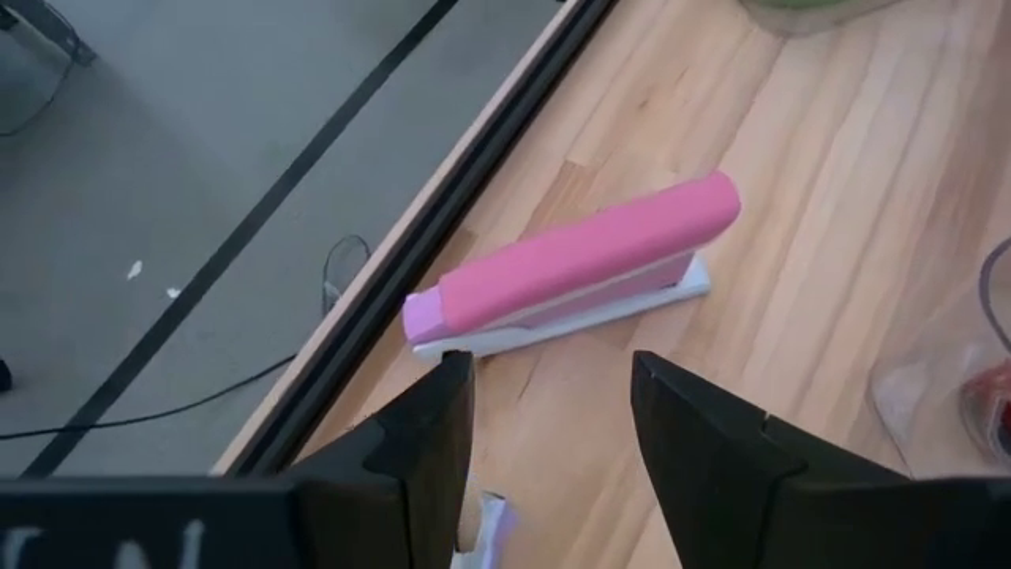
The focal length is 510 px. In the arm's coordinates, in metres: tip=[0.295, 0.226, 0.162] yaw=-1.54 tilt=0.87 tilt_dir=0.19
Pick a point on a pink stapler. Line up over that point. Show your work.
Pink stapler: pixel (605, 267)
Going straight down, the gripper lands at: (594, 490)
Gap right in the image ~ 0.016 m
Gap up in the image ~ 0.087 m
Image right, in the arm's axes = (cos(yaw), sin(yaw)) = (cos(-1.54), sin(-1.54)) = (0.031, -1.000)
Image up, in the arm's axes = (-sin(yaw), cos(yaw)) = (1.000, 0.031)
Move = gap right * image right + gap up * image up = 0.016 * (0.031, -1.000) + 0.087 * (1.000, 0.031) = (0.087, -0.013) m
New position = tip + move = (0.295, 0.226) + (0.087, -0.013) = (0.382, 0.213) m
Length of the move = sqrt(0.087**2 + (-0.013)**2) = 0.088 m
Lined up before the move (within 0.02 m)? 0.088 >= 0.02, so no
